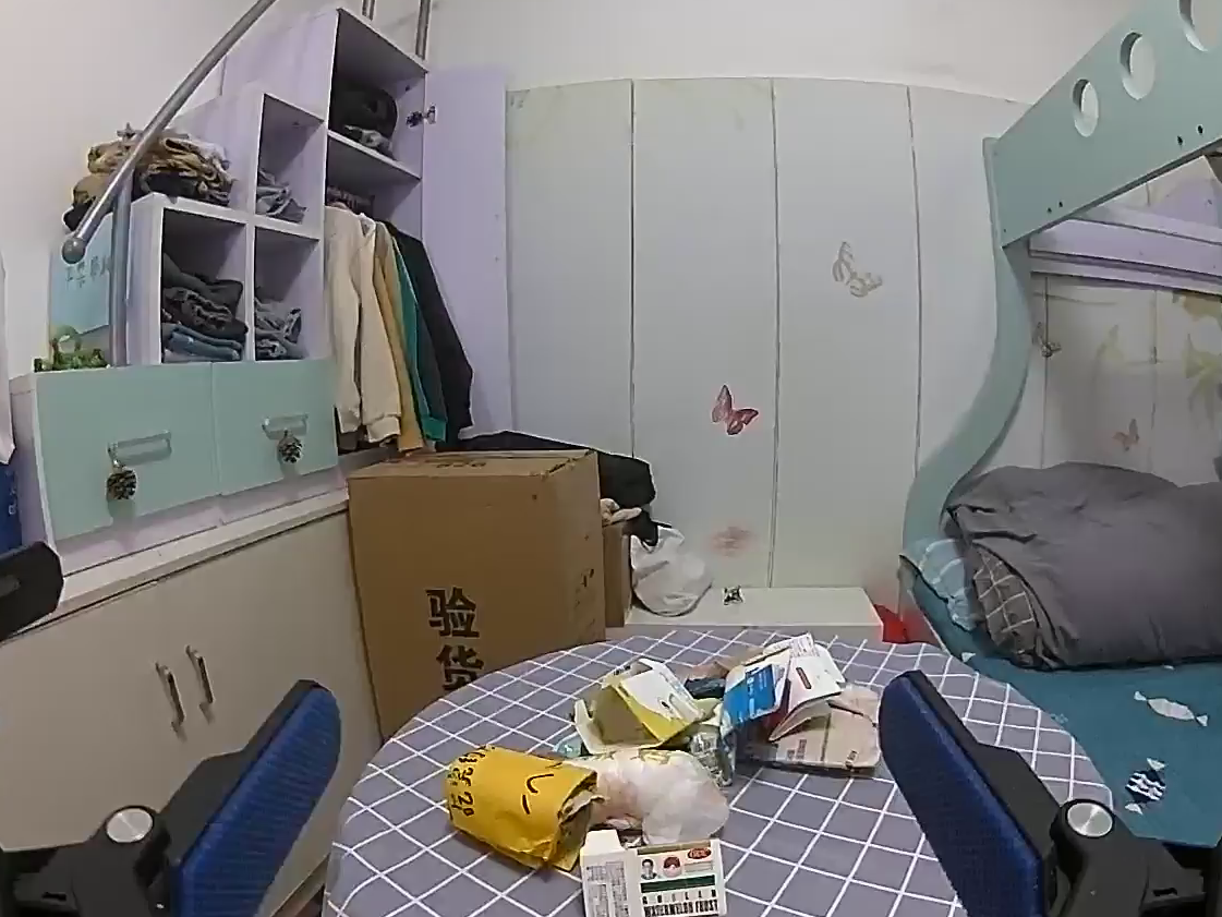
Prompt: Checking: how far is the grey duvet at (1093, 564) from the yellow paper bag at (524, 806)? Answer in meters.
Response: 1.207 meters

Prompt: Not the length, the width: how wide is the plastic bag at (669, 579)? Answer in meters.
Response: 0.235 meters

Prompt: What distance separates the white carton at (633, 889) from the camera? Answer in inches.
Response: 12.1 inches

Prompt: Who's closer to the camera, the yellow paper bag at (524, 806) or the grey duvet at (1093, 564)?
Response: the yellow paper bag

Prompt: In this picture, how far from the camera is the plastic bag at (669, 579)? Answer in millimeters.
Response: 1656 millimeters

